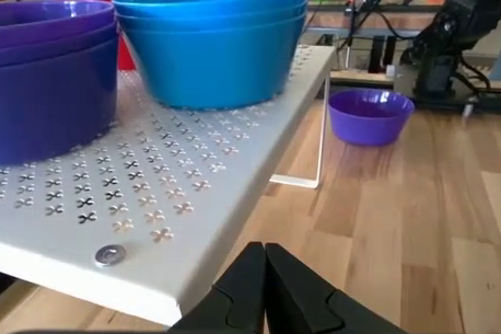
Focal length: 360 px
[request] Length of the blue bowl at pixel (x=213, y=69) (longest side) in meters?
[reply] 0.093
[request] What width must the gripper clear to close on the blue bowl at pixel (x=213, y=69) in meters?
[reply] 0.045
[request] The purple bowl at pixel (x=366, y=129) vs the blue bowl at pixel (x=213, y=69), which is nearer the lens?
[reply] blue bowl
